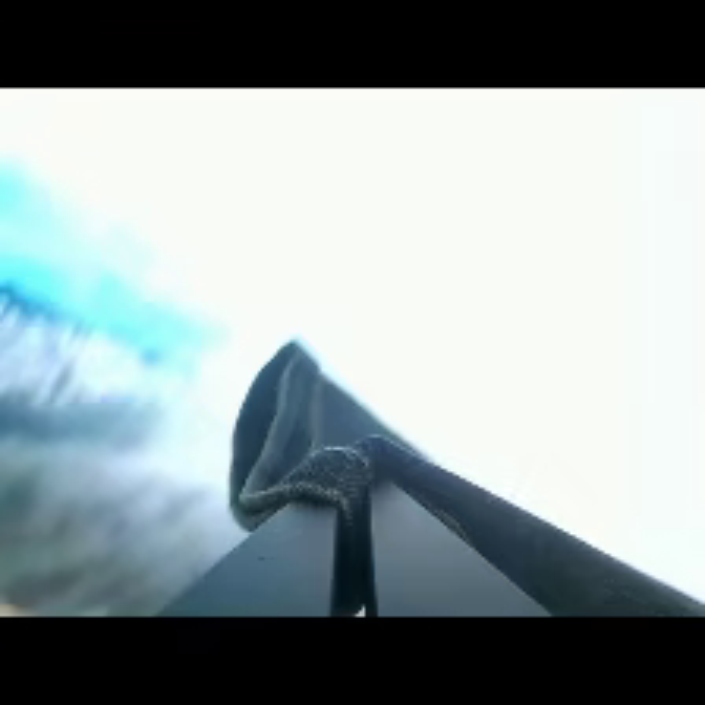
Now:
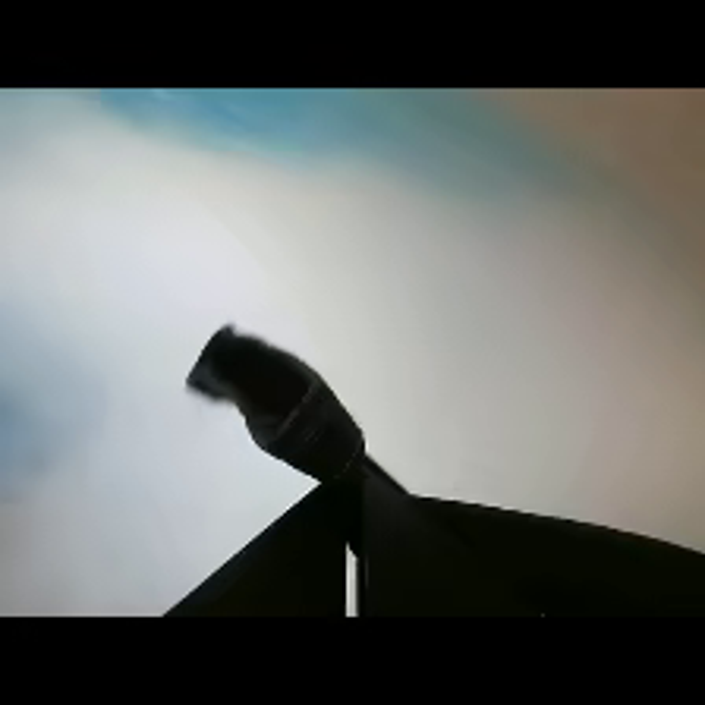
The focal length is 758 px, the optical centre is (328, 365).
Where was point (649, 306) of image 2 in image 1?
out of view
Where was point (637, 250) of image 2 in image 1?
out of view
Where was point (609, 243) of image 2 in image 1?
out of view
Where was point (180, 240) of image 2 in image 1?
[313, 132]
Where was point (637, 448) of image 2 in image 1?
out of view
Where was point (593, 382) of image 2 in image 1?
out of view
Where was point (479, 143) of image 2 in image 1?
out of view
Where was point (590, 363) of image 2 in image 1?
out of view
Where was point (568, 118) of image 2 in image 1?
out of view
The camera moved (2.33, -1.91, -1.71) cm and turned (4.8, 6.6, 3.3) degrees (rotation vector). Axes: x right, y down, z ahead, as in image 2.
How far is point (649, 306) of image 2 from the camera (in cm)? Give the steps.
Match in image 1: out of view, so can't triangulate
Depth by eye ~ 50.7 cm
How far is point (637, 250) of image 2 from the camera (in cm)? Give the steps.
Match in image 1: out of view, so can't triangulate
Depth by eye ~ 51.2 cm
